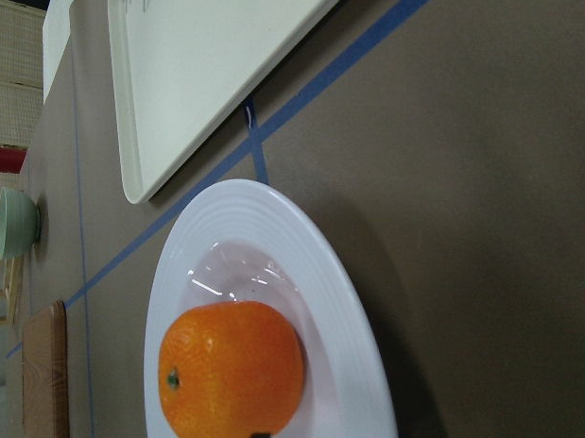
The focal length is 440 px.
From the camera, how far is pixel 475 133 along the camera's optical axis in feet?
0.508

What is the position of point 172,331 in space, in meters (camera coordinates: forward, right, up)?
(0.192, -0.053, -0.050)

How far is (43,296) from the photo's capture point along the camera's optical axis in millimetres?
759

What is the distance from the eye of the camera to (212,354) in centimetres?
17.4

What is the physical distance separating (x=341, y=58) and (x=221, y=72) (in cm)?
11.2

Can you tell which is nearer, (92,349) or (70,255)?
(92,349)

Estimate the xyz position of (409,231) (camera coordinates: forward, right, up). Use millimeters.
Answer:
(175, 47, -5)

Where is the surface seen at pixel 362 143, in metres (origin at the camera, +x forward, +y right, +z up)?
(0.196, 0.031, 0.034)

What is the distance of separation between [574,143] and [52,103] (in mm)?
818

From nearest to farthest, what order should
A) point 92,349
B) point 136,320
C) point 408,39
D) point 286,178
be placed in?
point 408,39 → point 286,178 → point 136,320 → point 92,349

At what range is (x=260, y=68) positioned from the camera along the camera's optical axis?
0.779 ft

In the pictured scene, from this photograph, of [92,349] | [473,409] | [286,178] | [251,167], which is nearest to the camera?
[473,409]

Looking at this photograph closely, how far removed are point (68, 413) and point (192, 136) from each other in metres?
0.498

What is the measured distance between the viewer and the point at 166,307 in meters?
0.274

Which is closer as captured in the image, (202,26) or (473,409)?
(473,409)

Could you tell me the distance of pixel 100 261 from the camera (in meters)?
0.505

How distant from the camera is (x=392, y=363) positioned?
0.180 m

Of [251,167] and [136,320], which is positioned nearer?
[251,167]

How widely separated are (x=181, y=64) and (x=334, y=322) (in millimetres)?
261

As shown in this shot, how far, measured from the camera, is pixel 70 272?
618mm

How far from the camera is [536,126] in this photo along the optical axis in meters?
0.139

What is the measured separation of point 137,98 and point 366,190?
0.999 ft

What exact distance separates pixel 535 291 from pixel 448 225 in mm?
37
